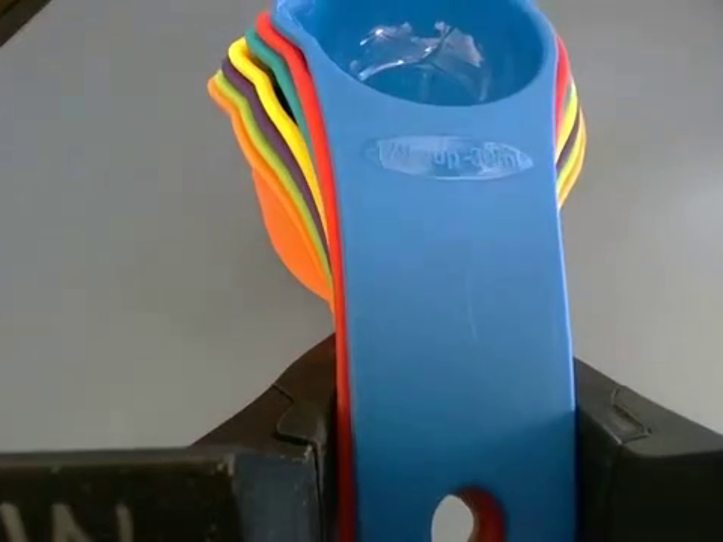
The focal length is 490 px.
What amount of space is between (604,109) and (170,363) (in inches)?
8.03

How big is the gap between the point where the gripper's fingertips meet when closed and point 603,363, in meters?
0.099

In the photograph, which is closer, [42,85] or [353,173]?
[353,173]

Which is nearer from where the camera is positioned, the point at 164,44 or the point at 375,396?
the point at 375,396

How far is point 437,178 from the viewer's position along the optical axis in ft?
0.255

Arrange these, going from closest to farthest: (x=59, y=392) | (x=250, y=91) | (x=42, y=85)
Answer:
(x=250, y=91)
(x=59, y=392)
(x=42, y=85)

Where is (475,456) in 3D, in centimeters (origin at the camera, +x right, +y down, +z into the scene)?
(1.6, 2.7, 6.9)

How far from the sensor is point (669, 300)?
0.609ft

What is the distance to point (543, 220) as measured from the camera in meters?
0.077

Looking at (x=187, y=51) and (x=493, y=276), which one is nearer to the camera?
(x=493, y=276)

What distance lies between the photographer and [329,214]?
7.9 centimetres

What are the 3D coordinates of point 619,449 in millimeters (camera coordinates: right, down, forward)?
(31, 22, 57)

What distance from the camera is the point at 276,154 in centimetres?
9.6

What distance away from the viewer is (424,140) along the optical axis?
7.9 centimetres

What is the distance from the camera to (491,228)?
0.076 meters

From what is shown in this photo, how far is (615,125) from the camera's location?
209 mm

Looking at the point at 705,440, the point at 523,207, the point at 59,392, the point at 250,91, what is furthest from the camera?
the point at 59,392

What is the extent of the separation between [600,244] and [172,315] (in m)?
0.162

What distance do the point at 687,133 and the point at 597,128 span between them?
45 millimetres

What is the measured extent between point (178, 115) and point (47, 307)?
82mm

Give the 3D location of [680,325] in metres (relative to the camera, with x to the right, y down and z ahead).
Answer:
(0.124, 0.021, 0.183)

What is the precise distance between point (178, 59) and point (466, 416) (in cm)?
18.7

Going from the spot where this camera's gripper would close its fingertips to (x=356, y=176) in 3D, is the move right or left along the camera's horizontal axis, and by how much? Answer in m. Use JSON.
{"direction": "left", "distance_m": 0.019}

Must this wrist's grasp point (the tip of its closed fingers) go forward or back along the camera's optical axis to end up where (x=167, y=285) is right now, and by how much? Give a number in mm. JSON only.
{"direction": "forward", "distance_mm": 63}

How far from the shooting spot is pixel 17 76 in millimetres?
189

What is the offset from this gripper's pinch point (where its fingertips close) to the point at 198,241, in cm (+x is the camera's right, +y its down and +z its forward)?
(-7.5, -2.8, 6.8)
